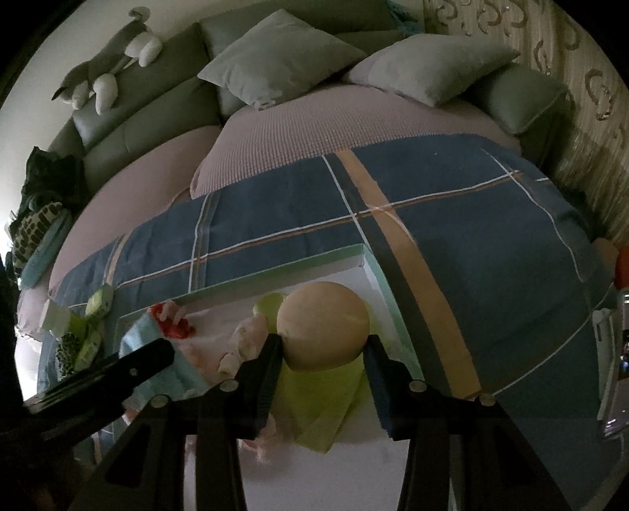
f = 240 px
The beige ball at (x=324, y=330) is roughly 4 centimetres across.
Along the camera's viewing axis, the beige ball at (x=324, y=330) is 11 centimetres out.
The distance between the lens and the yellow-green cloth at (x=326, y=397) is 15 centimetres.
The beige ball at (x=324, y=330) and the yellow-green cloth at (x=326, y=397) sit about 7 centimetres from each other.
